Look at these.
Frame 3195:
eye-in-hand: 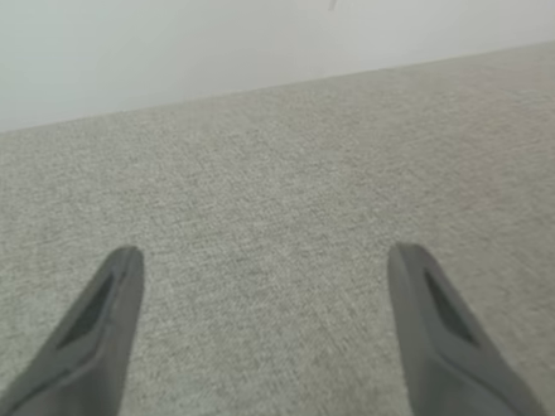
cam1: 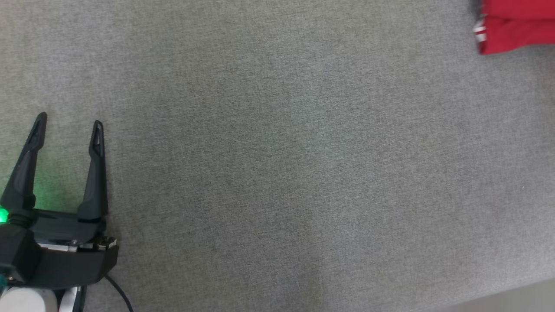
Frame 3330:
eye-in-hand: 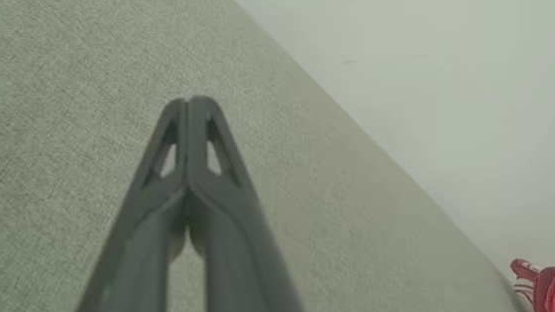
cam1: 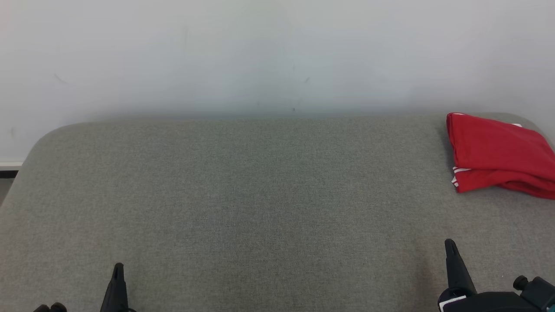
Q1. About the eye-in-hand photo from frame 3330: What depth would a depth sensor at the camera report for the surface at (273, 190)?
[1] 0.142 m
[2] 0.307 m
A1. 2

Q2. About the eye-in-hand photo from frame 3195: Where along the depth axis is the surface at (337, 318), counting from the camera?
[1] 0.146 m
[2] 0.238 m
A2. 1

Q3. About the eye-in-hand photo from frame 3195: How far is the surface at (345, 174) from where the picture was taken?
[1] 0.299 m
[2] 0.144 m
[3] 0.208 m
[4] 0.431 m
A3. 3

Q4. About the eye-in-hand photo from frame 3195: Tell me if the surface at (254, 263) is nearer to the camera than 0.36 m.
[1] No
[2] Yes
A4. 2

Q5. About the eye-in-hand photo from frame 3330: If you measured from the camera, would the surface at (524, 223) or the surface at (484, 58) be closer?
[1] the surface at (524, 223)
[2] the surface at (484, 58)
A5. 2

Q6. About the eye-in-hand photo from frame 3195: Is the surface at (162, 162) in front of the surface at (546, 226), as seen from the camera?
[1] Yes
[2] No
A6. 2

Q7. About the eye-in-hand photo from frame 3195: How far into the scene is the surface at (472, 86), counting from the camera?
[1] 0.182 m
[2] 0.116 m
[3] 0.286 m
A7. 3

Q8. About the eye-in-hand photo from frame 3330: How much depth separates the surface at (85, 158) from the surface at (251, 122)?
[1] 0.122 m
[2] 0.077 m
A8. 1

